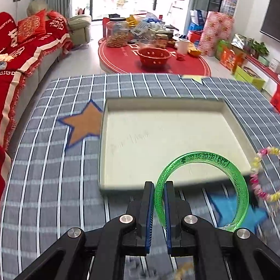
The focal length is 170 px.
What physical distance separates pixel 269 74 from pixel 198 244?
2208 millimetres

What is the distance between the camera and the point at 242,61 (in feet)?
6.00

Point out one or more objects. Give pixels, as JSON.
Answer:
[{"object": "green bangle", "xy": [201, 191]}]

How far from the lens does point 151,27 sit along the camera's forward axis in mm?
1102

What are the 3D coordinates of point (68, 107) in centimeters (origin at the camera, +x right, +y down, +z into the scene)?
(-17.8, -7.8, 38.2)

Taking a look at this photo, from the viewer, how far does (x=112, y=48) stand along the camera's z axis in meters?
1.01

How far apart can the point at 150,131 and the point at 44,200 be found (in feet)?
0.77

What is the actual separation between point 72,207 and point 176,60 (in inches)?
37.35

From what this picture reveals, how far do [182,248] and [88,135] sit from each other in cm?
29.8

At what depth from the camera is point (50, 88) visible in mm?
440

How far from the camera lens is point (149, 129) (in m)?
0.34

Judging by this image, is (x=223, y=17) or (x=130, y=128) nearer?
(x=130, y=128)

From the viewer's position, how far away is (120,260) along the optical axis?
2.01 inches

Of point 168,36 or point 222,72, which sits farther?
point 222,72

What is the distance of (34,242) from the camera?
0.598ft

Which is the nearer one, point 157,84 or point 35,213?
point 35,213

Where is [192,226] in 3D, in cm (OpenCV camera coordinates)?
(2.3, 3.9, 6.6)

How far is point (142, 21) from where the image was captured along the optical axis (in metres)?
1.14
